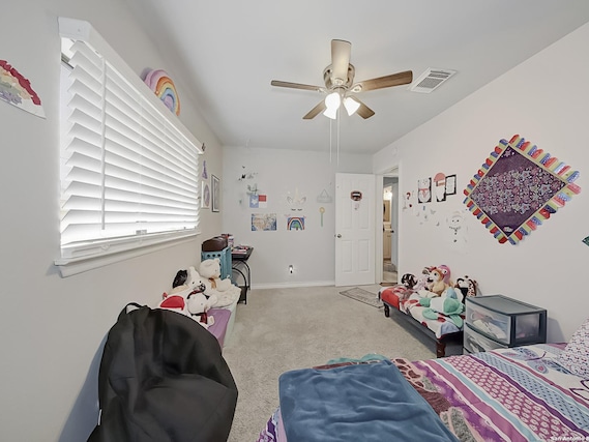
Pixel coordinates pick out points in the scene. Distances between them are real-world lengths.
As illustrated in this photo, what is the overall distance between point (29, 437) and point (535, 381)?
2037 millimetres

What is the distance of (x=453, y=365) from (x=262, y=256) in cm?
330

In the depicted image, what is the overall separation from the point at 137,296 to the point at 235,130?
257cm

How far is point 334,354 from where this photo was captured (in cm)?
208

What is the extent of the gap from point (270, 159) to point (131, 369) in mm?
3552

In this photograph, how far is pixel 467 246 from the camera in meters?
2.26

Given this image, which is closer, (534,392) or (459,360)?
(534,392)

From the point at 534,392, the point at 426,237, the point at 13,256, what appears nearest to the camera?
the point at 13,256

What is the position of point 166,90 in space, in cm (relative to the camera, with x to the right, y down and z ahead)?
(-95, -98, 177)

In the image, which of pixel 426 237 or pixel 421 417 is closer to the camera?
pixel 421 417

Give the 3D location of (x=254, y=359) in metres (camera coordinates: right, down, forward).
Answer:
(-0.35, 1.25, 2.05)

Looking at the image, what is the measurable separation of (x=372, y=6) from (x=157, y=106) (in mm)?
1513

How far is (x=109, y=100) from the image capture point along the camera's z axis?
3.87 feet

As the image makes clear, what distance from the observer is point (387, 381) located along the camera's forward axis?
0.98 meters

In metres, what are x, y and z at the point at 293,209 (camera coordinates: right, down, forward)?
(0.01, -0.21, 4.16)

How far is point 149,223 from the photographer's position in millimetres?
1643

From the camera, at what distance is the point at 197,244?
2.74 metres

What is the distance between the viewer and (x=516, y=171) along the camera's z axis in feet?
5.87

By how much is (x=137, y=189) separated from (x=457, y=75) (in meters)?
2.70

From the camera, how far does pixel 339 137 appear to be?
11.4 ft

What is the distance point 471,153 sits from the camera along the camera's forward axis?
2208mm

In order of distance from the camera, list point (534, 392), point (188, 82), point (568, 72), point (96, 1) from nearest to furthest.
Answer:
point (534, 392) < point (96, 1) < point (568, 72) < point (188, 82)

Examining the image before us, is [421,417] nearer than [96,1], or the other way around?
[421,417]
